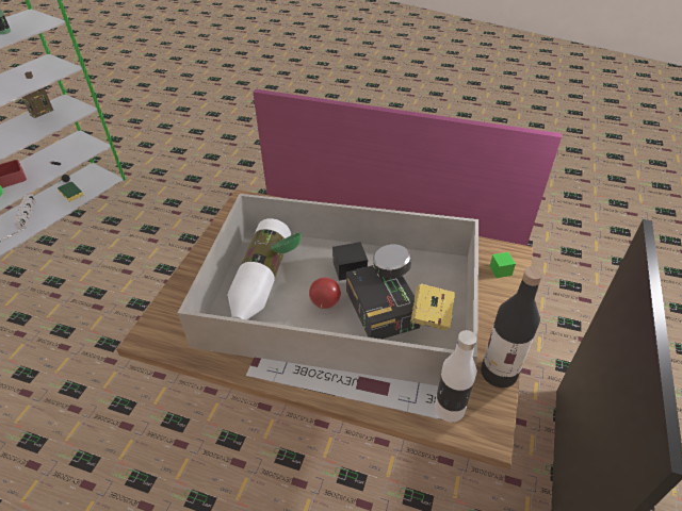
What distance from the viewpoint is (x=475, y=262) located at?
1186 mm

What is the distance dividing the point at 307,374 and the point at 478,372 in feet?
1.176

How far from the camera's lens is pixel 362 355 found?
1.074 m

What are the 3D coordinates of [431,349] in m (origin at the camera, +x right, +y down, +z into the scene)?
(0.171, 0.179, 1.022)

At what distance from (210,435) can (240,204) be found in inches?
30.50

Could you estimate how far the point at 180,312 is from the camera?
3.590 ft

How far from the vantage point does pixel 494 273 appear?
1.317 metres

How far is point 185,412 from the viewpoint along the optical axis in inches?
68.24

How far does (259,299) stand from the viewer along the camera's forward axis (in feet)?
3.906

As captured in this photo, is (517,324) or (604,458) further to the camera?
(604,458)

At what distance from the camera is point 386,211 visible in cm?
131.5

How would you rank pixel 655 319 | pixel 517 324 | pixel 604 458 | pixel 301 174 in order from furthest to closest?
pixel 301 174 → pixel 604 458 → pixel 655 319 → pixel 517 324

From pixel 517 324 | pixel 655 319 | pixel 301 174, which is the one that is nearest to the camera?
pixel 517 324

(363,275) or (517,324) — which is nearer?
(517,324)

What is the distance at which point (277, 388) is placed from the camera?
3.619ft

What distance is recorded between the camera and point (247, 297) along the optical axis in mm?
1176

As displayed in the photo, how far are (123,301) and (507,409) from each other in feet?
5.099

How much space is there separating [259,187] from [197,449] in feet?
4.317

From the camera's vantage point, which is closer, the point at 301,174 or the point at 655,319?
the point at 655,319

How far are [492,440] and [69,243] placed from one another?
1997 millimetres

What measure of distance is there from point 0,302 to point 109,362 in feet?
1.917

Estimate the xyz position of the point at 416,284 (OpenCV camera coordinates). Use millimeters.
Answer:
(181, 71, 1299)

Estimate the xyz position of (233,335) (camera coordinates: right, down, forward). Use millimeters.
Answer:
(-222, 167, 1113)
